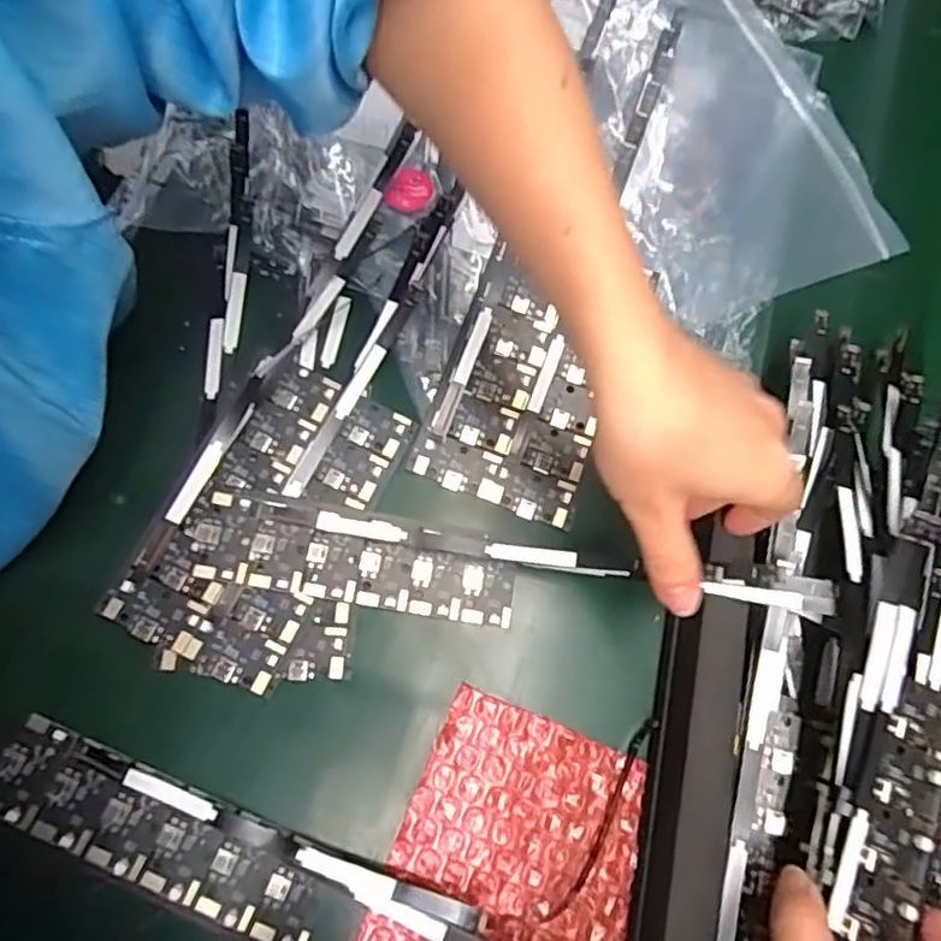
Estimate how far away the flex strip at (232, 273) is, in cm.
32.8
